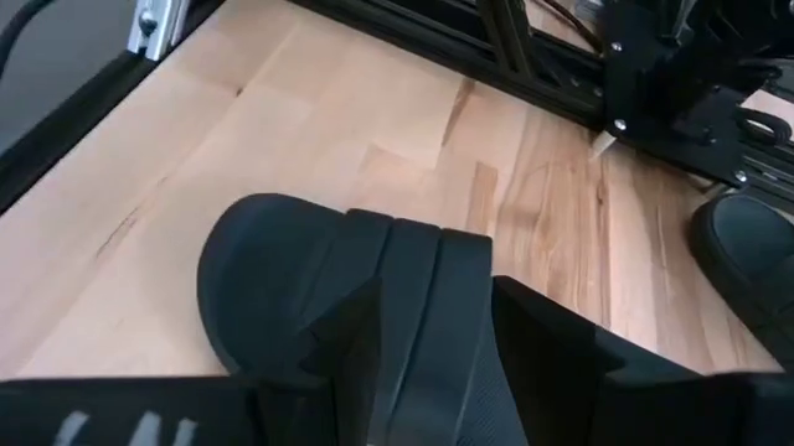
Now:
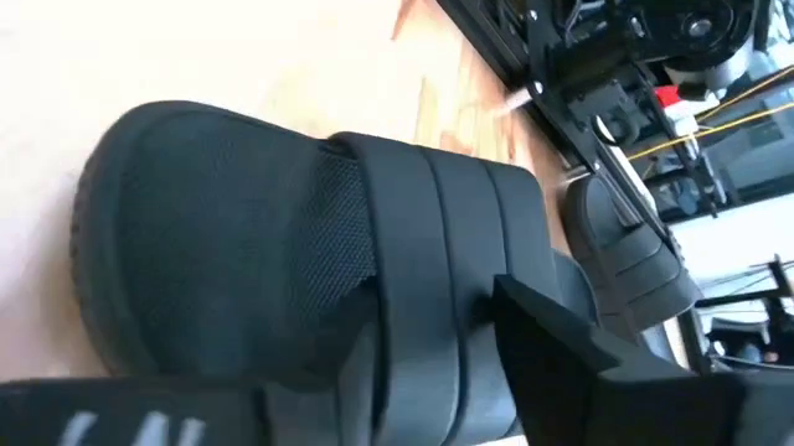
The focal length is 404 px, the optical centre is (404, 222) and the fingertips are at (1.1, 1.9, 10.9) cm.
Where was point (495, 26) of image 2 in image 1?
[555, 87]
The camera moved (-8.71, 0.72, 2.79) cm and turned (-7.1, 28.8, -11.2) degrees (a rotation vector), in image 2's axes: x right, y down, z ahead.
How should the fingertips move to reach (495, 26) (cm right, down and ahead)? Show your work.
Same point in image 1: (555, 87)
Lens distortion: small
Corrected for the turn = (555, 87) rotated by (7.1, -28.8, 11.2) degrees = (375, 52)
Parallax in x = 375 - 495 = -120 px
Pixels from centre = 375 - 404 = -29 px
Depth = (focal length · move right - pixels from centre · move ahead) / parallax = (404 · (-8.71) - (-29) · 2.79) / (-120) = (-3518.84 - (-80.91)) / (-120) = -3437.93 / (-120) = 28.6 cm
Right of the camera ≈ 6.5 cm
Down from the camera ≈ -14.1 cm
From the fingertips = (right, down, depth) - fingertips = (6.5, -14.1, 28.6) - (1.1, 1.9, 10.9) = (5.4, -16.0, 17.7) cm
Between the fingers? no
